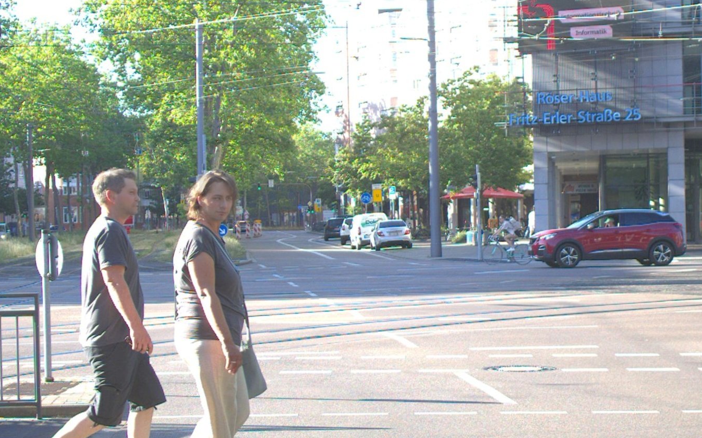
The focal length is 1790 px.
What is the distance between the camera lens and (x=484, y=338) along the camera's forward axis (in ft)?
73.5

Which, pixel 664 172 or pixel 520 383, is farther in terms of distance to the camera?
pixel 664 172

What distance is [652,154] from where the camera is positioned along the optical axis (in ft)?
244

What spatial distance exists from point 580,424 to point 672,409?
1.51 m

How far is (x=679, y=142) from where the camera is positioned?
218 feet

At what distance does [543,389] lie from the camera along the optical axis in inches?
636

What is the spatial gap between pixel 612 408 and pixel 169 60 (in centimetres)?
5737

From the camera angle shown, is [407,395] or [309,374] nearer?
[407,395]

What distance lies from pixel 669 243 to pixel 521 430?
1494 inches

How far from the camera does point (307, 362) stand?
19365mm

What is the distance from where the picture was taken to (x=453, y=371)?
18.0 m

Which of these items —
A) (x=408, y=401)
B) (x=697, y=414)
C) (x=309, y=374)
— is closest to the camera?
(x=697, y=414)

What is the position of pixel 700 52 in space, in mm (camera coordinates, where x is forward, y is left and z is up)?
(66353, -12985, 6152)

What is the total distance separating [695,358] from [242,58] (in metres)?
50.8

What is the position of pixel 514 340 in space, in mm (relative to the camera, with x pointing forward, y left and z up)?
(22165, -2029, -1498)

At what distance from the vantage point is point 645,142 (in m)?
67.1

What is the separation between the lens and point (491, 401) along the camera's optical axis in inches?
594

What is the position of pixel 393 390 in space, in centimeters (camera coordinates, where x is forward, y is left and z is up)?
(1617, -39, -154)

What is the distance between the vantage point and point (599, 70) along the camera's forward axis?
67.9m

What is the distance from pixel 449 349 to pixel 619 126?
156 ft

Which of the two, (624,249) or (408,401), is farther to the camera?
(624,249)

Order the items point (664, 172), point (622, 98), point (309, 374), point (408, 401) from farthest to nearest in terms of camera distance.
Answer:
1. point (664, 172)
2. point (622, 98)
3. point (309, 374)
4. point (408, 401)

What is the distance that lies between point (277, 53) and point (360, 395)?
65.0 m
